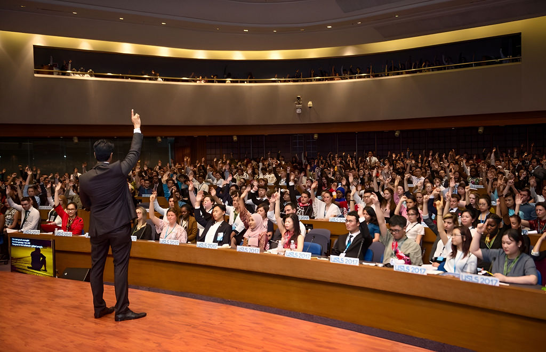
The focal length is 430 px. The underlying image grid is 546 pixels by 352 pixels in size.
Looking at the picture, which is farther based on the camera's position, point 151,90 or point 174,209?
point 151,90

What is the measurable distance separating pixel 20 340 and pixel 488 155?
14.4 m

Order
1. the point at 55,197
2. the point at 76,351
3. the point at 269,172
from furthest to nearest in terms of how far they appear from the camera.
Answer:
the point at 269,172 → the point at 55,197 → the point at 76,351

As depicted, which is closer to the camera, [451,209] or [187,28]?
[451,209]

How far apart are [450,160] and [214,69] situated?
9.38m

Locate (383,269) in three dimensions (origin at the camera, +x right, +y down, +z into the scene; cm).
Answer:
(87, 74, 340)

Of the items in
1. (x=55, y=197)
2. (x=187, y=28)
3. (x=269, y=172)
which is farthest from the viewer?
(x=187, y=28)

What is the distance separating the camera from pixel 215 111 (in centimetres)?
1531

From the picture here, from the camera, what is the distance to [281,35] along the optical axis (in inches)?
581

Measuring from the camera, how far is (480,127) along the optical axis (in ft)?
45.4

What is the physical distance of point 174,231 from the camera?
502cm

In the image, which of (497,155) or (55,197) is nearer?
(55,197)

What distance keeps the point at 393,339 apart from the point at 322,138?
14.0 meters

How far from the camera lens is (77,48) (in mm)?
13883

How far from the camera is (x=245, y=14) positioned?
44.2 feet

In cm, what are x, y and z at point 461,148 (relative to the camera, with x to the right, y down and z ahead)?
(669, -98, 1527)

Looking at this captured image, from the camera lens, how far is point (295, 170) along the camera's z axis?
946 cm

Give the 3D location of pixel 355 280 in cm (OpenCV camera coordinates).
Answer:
(68, 86, 355)

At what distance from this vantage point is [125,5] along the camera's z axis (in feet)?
40.4

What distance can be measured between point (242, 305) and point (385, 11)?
1066 cm

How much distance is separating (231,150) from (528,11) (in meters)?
10.9

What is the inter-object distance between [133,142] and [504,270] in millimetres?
2865

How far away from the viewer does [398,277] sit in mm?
3318
